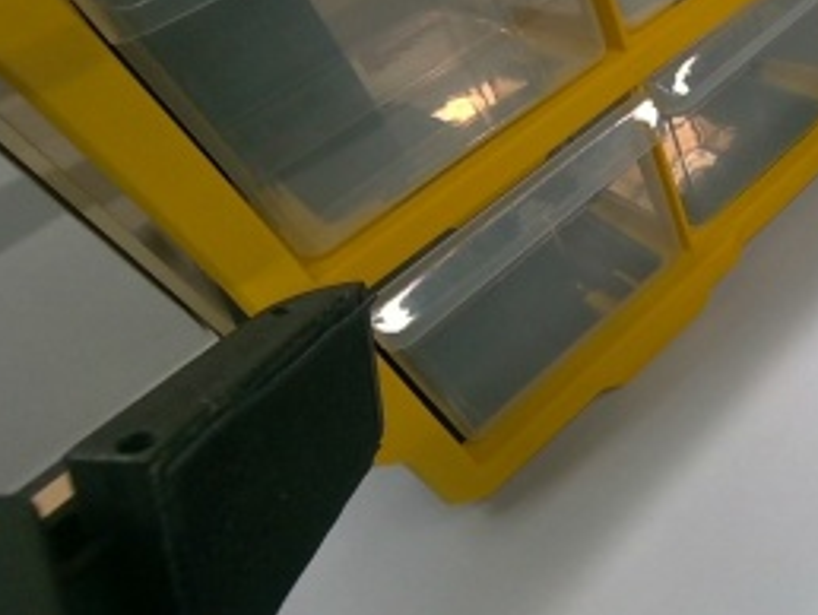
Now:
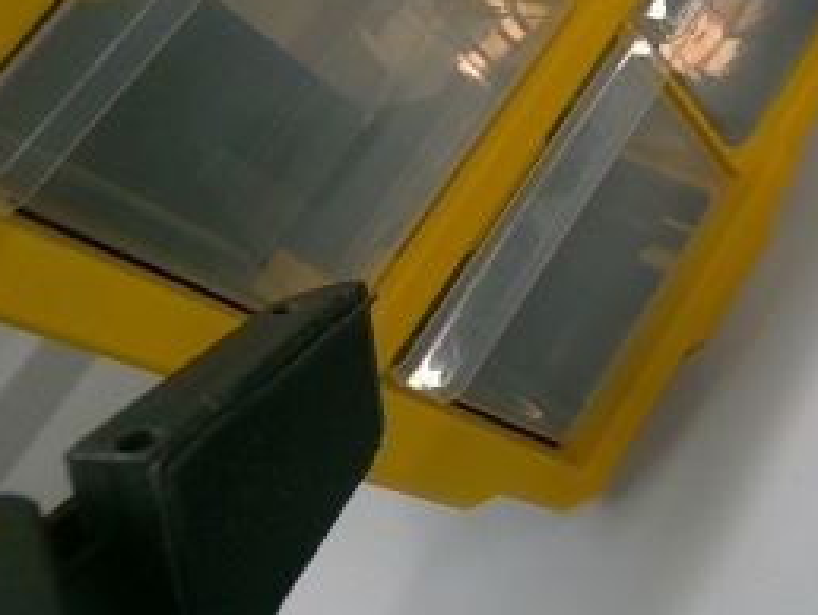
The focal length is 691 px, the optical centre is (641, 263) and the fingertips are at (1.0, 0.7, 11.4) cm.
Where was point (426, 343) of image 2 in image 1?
[396, 288]
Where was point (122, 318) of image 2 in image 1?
[156, 166]
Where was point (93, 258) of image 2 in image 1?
[156, 106]
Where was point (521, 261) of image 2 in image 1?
[499, 246]
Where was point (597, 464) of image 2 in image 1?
[496, 466]
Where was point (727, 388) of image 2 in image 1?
[631, 432]
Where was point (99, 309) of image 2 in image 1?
[142, 150]
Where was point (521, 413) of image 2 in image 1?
[444, 396]
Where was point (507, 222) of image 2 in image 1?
[495, 212]
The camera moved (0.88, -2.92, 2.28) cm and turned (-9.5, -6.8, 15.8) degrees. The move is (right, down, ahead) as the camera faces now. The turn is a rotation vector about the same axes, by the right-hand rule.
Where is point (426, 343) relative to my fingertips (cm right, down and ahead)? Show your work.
Match in image 1: (396, 288)
Lens distortion: small
With the camera's turn undone = (396, 288) rotated by (9.5, 6.8, -15.8) degrees = (484, 228)
Disparity in y = 228 - 343 = -115 px
Pixels from centre = 228 - 263 = -35 px
Depth = (focal length × move down - pixels from centre × move ahead) / disparity = (691 × (-2.92) - (-35) × 2.28) / (-115) = (-2017.72 - (-79.8)) / (-115) = -1937.92 / (-115) = 16.9 cm
Right of the camera = (x - centre x) × depth / focal length = (426 - 641) × 16.9 / 691 = -5.3 cm
Down from the camera = (y - centre y) × depth / focal length = (343 - 263) × 16.9 / 691 = 2.0 cm
Offset = (right, down, depth) - fingertips = (-5.3, 2.0, 16.9) - (1.0, 0.7, 11.4) = (-6.3, 1.3, 5.5) cm
Between the fingers? no
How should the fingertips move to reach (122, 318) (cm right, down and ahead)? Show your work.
Match in image 1: (156, 166)
Lens distortion: small
With the camera's turn undone = (156, 166) rotated by (9.5, 6.8, -15.8) degrees = (238, 179)
Disparity in y = 179 - 318 = -139 px
Pixels from centre = 179 - 263 = -84 px
Depth = (focal length × move down - pixels from centre × move ahead) / disparity = (691 × (-2.92) - (-84) × 2.28) / (-139) = (-2017.72 - (-191.52)) / (-139) = -1826.2 / (-139) = 13.1 cm
Right of the camera ≈ -10.0 cm
Down from the camera ≈ 1.1 cm
Offset = (right, down, depth) - fingertips = (-10.0, 1.1, 13.1) - (1.0, 0.7, 11.4) = (-11.0, 0.4, 1.7) cm
Between the fingers? no
